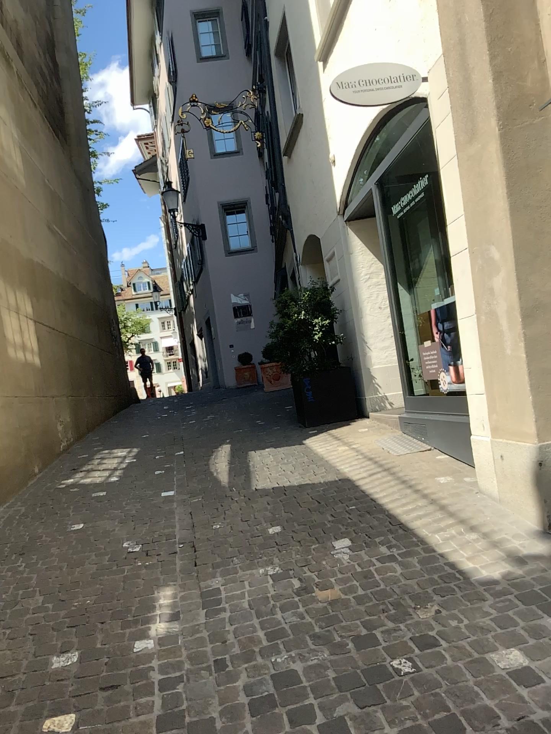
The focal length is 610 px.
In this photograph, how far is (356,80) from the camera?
13.7 feet

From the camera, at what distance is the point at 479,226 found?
11.4ft

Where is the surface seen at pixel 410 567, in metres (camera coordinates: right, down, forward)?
(0.65, 0.98, 2.97)

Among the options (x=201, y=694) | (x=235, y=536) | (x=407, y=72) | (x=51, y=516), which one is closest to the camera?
(x=201, y=694)

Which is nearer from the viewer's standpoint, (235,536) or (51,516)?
(235,536)

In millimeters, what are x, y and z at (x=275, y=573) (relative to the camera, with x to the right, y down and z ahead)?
(-6, 1072, 3154)

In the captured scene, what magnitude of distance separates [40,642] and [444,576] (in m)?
1.85

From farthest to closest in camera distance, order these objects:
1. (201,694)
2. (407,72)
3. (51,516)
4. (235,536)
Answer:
(51,516) > (407,72) > (235,536) > (201,694)

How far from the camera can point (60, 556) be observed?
375 centimetres

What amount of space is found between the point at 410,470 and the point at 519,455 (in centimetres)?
131

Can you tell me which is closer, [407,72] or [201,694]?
[201,694]

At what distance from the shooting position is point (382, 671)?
223 cm

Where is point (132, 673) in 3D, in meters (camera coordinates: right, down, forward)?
(-0.57, 1.22, 2.42)

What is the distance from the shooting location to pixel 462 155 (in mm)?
3508

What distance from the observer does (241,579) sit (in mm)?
3152

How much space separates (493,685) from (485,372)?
1.82m

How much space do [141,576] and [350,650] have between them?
1413 mm

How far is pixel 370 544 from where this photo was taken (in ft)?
10.8

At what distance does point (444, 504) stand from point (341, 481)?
92 centimetres

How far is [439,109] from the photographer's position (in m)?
3.84

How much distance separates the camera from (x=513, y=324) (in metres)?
3.20

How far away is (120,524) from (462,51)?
3.65 meters
